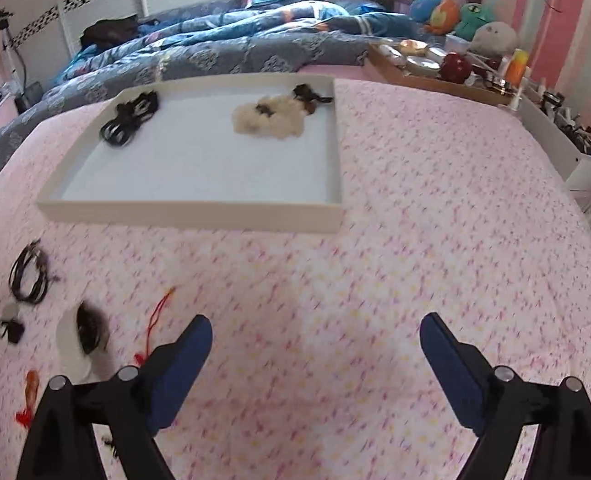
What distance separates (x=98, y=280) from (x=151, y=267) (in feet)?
0.179

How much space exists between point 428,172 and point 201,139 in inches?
9.85

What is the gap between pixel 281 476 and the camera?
12.2 cm

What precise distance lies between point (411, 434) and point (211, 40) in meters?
1.407

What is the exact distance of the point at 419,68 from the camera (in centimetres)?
44.7

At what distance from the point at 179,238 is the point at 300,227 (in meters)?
0.100

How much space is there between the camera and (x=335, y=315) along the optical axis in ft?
0.599

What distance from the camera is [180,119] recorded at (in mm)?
322

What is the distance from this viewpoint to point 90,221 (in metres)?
0.226

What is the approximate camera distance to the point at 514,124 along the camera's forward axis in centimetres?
34.6

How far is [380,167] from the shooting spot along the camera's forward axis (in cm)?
26.5

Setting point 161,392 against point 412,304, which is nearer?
point 161,392

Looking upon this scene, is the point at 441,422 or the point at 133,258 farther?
the point at 133,258

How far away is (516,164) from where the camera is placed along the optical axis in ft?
0.918

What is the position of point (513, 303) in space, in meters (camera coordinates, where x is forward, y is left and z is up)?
(0.177, -0.178, -0.054)

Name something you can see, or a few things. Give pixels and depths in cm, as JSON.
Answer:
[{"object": "white tray", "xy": [204, 215], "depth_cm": 20.9}]

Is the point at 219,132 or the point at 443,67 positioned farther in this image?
the point at 443,67

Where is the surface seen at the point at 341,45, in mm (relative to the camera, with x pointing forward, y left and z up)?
(599, -110, 506)
